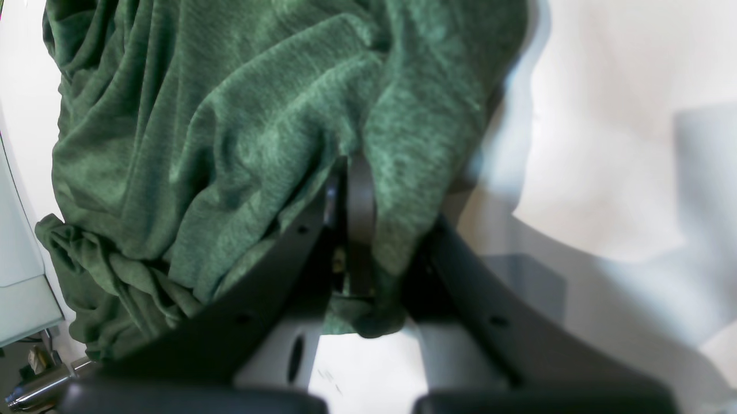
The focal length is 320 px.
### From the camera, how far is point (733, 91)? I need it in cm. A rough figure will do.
7 centimeters, roughly.

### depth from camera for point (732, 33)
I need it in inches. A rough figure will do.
About 3 inches from the camera.

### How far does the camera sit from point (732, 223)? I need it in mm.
73 millimeters or so.

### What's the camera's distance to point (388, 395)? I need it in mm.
That's 147 millimeters.

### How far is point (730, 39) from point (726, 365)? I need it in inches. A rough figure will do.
3 inches

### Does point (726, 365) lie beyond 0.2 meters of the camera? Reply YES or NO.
NO.

